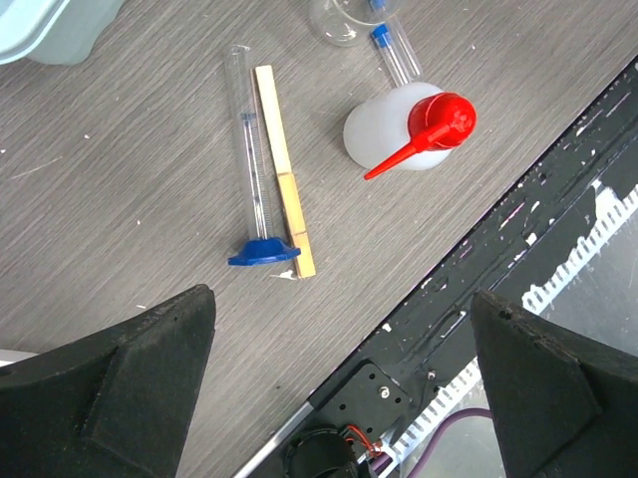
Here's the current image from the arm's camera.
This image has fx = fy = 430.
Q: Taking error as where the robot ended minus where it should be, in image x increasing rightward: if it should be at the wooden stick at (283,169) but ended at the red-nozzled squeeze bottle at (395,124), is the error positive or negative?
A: Positive
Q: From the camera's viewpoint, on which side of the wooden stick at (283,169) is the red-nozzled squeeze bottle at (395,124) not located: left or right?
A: Left
